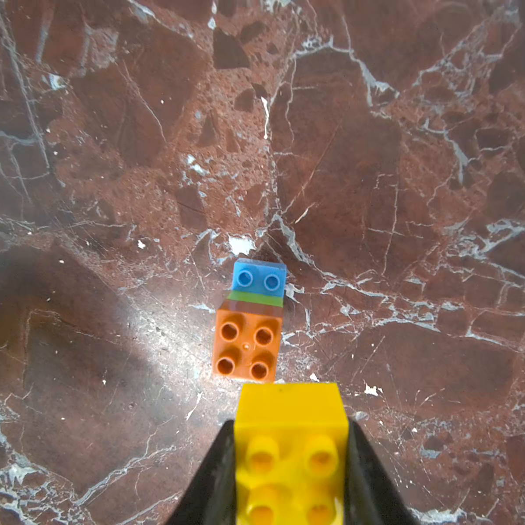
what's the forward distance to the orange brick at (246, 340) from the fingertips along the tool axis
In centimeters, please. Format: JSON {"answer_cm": 4.9}
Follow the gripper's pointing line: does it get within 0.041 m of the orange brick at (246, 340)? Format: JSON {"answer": true}
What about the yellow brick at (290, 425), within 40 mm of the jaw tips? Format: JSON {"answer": true}
